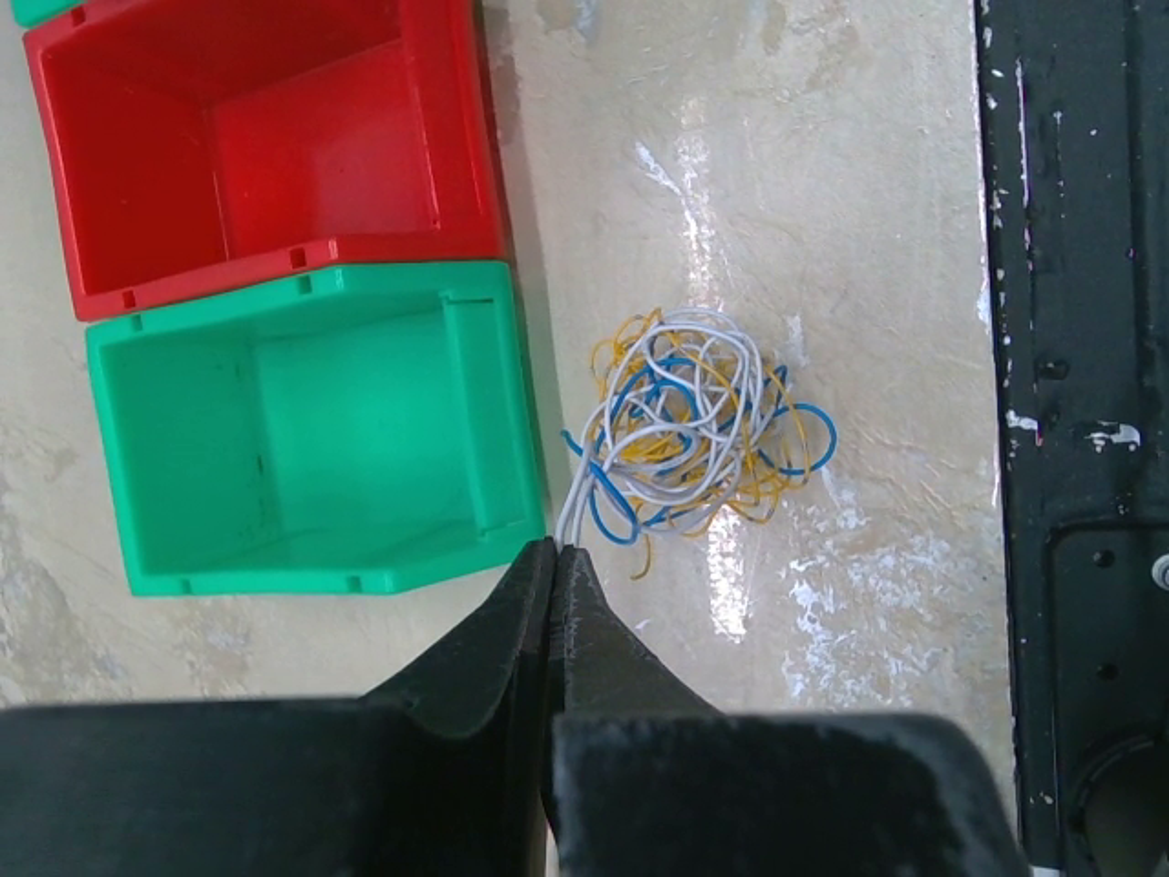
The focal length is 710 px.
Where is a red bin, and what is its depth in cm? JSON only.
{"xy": [242, 141], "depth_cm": 35.0}
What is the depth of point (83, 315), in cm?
29.5
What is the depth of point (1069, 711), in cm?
25.3
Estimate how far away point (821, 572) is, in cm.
28.3
